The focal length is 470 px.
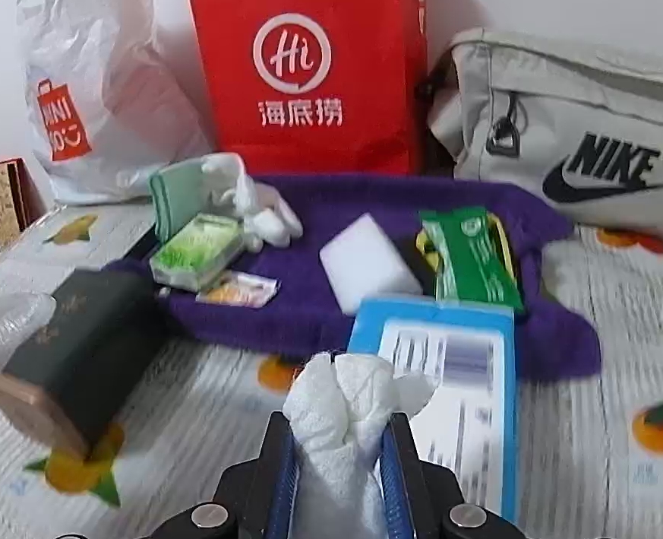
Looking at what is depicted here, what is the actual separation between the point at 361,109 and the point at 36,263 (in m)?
0.399

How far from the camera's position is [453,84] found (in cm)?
46.3

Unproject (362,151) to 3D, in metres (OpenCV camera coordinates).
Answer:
(0.032, -0.124, 0.480)

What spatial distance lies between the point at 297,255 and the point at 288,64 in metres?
0.202

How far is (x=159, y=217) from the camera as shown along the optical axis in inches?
16.40

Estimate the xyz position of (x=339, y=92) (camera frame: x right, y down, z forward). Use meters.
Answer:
(0.007, -0.180, 0.450)

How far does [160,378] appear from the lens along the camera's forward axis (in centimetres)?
31.1

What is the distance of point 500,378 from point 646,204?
30.9 centimetres

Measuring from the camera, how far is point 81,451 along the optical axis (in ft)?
0.812

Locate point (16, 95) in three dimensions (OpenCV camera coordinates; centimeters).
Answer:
(-60.3, -34.8, 70.6)

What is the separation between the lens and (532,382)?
0.912ft

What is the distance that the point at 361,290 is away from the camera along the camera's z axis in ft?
1.010

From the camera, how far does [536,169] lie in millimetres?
410

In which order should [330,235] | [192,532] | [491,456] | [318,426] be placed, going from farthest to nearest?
1. [330,235]
2. [491,456]
3. [318,426]
4. [192,532]

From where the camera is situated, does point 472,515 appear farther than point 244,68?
No

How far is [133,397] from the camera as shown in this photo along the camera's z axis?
11.65 inches

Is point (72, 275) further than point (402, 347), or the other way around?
point (72, 275)

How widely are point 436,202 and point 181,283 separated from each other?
247 mm

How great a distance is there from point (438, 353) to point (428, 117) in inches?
12.90

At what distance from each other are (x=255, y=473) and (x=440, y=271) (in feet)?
0.798

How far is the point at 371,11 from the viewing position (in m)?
0.395

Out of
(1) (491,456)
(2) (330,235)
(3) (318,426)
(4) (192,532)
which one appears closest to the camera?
(4) (192,532)

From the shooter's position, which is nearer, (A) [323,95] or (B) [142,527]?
(B) [142,527]
